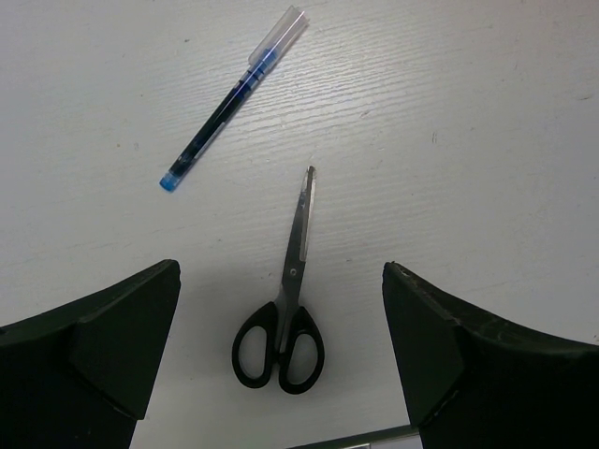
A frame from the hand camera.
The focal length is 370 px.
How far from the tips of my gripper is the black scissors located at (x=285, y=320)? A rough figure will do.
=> 5 inches
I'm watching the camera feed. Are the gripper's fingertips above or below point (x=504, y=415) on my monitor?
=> above
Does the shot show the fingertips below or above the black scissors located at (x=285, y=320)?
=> above
